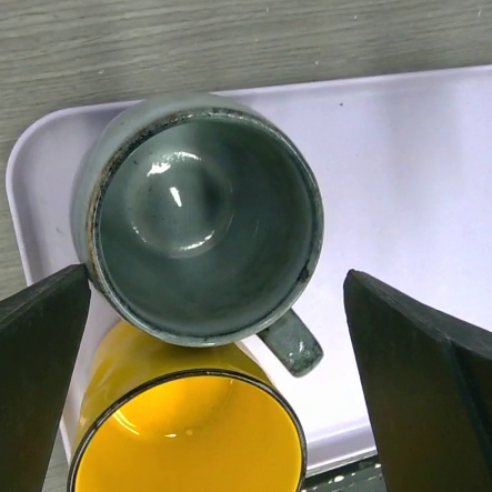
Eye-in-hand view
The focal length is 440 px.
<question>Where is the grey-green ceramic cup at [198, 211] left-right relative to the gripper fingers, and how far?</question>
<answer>left: 1.0 cm</answer>
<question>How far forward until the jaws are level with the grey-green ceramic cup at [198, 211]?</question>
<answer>6.2 cm</answer>
